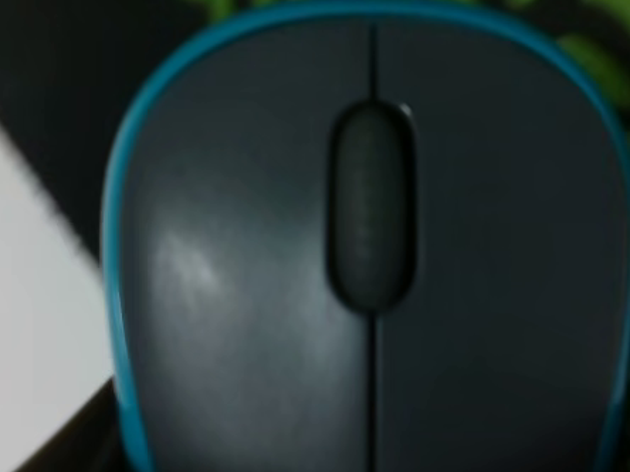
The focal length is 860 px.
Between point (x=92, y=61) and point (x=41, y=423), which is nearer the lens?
point (x=92, y=61)
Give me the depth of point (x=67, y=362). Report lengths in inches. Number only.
7.9
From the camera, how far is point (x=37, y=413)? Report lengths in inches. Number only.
8.1
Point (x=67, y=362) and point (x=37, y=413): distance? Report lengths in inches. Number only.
0.6
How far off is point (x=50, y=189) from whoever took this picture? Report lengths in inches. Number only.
7.3
